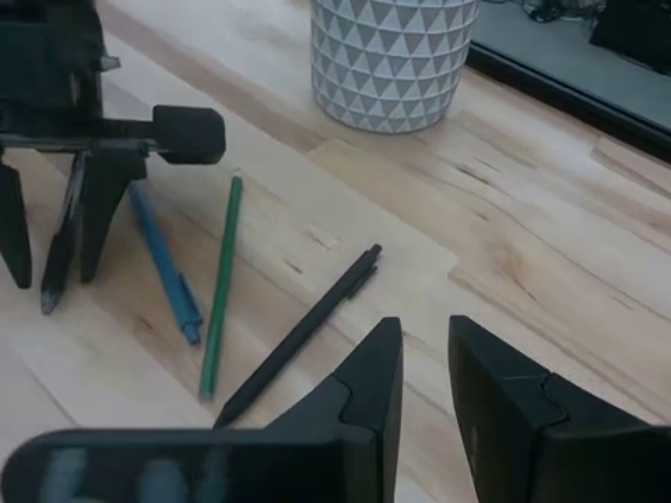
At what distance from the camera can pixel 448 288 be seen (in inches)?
11.40

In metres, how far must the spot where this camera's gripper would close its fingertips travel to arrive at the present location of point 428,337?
0.17

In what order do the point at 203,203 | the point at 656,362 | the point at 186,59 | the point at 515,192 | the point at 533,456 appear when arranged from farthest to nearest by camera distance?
the point at 186,59 → the point at 515,192 → the point at 203,203 → the point at 656,362 → the point at 533,456

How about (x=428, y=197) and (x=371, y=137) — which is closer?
(x=428, y=197)

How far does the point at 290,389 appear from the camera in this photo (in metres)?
0.25

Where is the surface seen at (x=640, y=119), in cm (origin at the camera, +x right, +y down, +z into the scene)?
(28.5, -12.4, 39.5)

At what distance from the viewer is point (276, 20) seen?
50.9 centimetres

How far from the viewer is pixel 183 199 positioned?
0.33 m

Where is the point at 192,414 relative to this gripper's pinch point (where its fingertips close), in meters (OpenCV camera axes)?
(-0.093, 0.064, 0.129)

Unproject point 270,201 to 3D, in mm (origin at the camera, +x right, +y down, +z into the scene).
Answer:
(-46, -36, 333)

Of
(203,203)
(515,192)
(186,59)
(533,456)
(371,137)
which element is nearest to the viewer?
(533,456)

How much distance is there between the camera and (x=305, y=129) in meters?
0.39

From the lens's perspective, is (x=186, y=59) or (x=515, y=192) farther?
(x=186, y=59)

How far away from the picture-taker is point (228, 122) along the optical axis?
0.39m

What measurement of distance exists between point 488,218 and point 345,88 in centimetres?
15.2

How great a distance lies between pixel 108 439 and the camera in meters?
0.04

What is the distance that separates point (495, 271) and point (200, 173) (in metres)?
0.23

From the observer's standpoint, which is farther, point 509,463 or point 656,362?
point 656,362

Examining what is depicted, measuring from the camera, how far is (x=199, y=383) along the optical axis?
247mm

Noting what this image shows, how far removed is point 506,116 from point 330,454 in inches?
17.28

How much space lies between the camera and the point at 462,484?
216 millimetres

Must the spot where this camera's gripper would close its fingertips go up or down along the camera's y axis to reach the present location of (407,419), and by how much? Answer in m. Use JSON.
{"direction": "down", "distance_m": 0.070}

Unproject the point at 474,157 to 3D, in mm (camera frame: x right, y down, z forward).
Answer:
(118, -80, 375)

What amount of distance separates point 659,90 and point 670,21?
360 millimetres

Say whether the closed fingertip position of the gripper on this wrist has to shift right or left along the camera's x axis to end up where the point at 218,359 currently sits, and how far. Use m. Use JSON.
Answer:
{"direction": "left", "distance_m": 0.085}

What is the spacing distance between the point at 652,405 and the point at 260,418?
0.720 feet

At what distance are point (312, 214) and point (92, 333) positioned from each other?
151 millimetres
